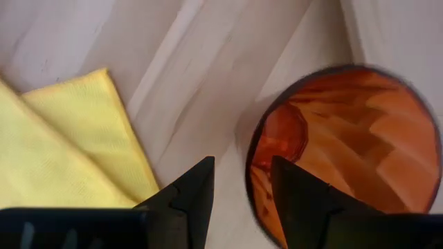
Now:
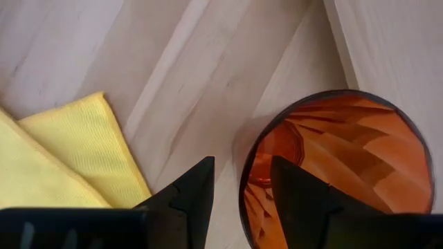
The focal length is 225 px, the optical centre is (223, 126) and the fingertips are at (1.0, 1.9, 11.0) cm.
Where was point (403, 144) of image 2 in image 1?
[412, 126]
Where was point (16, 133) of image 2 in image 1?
[17, 106]
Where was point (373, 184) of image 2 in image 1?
[377, 167]
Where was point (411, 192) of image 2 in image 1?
[416, 173]
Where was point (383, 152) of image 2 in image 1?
[389, 134]
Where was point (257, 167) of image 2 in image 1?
[260, 151]
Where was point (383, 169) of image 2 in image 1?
[389, 151]
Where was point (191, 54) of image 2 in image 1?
[197, 33]
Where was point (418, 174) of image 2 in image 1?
[426, 157]
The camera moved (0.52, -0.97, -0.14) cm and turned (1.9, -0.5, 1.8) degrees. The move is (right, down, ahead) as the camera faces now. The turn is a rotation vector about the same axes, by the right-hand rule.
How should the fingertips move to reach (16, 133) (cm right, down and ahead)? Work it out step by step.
Match in image 1: (17, 106)
Lens distortion: small
With the camera's turn undone = (17, 106) rotated by (-1.9, 0.5, -1.8) degrees = (21, 120)
Disparity in y = 120 − 133 = -13 px
Pixels from centre = 120 − 126 = -6 px
Depth = (focal length × move down − pixels from centre × move ahead) / disparity = (225 × (-0.97) − (-6) × (-0.14)) / (-13) = (-218.25 − 0.84) / (-13) = -219.09 / (-13) = 16.9 cm
Right of the camera ≈ -15.8 cm
Down from the camera ≈ 0.5 cm
From the fingertips = (right, down, depth) − fingertips = (-15.8, 0.5, 16.9) − (1.0, 1.9, 11.0) = (-16.8, -1.4, 5.9) cm
Between the fingers? no
